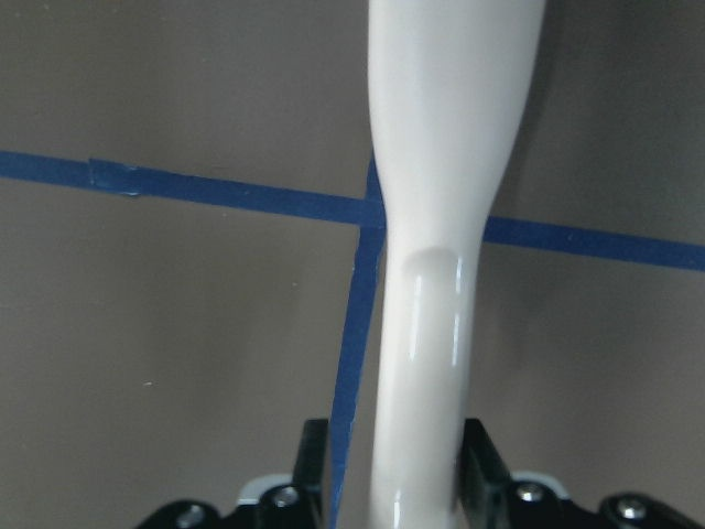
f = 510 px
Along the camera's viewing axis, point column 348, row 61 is 0.161m out.
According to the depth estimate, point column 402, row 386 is 0.134m from the camera.
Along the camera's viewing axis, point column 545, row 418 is 0.215m out.
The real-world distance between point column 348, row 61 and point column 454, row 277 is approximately 0.081m.
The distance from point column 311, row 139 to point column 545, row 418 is 0.150m.
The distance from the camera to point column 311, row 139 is 0.171m.
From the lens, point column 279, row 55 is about 0.161m away.
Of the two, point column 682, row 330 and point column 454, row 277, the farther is point column 682, row 330.
